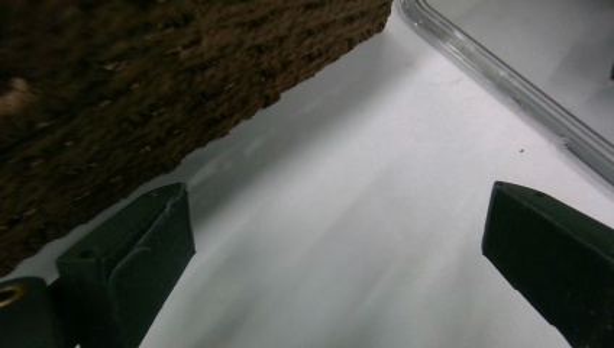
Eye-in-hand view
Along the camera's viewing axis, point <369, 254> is 125 millimetres out.
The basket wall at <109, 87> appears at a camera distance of 89 millimetres.
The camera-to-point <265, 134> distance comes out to 144 millimetres.
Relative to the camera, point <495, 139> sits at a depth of 151 millimetres.
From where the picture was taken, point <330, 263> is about 123 millimetres away.
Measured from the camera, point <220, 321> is 112 millimetres away.
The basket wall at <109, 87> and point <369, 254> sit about 106 millimetres from each other.
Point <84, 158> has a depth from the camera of 99 millimetres.
